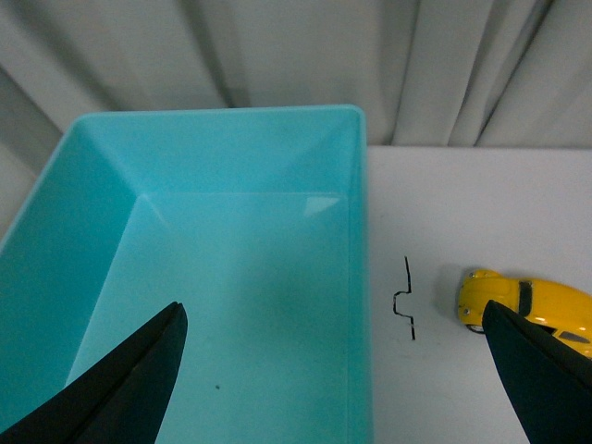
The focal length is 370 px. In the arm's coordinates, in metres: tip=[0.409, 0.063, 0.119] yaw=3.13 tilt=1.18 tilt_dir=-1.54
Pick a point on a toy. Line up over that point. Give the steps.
Toy: at (527, 300)
Going straight down, the gripper lands at: (328, 427)
Gap right in the image ~ 0.143 m
Gap up in the image ~ 0.073 m
Image right, in the arm's axes = (cos(yaw), sin(yaw)) = (cos(3.13), sin(3.13)) = (-1.000, 0.012)
Image up, in the arm's axes = (-sin(yaw), cos(yaw)) = (-0.012, -1.000)
Move = gap right * image right + gap up * image up = 0.143 * (-1.000, 0.012) + 0.073 * (-0.012, -1.000) = (-0.144, -0.071) m
Goal = tip + move = (0.409, 0.063) + (-0.144, -0.071) = (0.265, -0.008) m
Length of the move = sqrt((-0.144)**2 + (-0.071)**2) = 0.161 m
Lined up already (within 0.02 m)? 0.161 >= 0.02, so no
